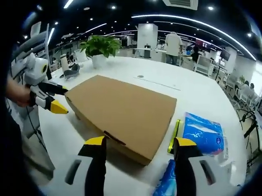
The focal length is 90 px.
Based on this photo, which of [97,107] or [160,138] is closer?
[160,138]

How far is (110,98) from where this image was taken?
17.4 cm

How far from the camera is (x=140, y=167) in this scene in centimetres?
14.4

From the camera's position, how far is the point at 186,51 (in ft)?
12.80

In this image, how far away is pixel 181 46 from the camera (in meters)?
1.89

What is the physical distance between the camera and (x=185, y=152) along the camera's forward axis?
0.06m

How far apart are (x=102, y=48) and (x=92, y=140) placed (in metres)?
0.70

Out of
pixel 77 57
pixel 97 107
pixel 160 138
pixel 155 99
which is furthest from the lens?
pixel 77 57

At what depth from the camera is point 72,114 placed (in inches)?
9.77

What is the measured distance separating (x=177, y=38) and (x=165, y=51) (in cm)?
90.5

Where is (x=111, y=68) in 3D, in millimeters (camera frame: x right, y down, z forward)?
(-211, -253, 654)

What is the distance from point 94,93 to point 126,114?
0.349ft

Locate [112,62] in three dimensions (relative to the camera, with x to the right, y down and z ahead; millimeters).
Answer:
(-274, -401, 846)

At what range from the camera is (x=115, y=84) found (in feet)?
0.73

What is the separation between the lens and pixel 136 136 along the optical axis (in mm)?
109

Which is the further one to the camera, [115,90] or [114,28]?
[114,28]

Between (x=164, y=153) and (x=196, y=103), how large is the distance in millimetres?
281
